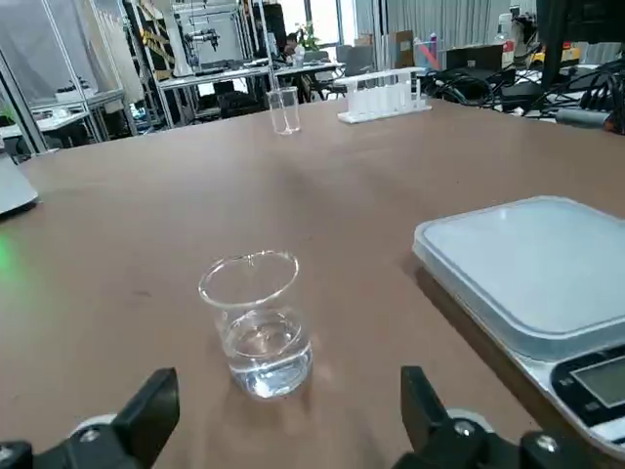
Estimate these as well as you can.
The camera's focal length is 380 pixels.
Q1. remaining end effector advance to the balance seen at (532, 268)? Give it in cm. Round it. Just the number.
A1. 9

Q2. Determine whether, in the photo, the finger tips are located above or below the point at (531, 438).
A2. above

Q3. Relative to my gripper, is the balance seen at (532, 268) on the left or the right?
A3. right

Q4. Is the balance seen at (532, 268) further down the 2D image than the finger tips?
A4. no

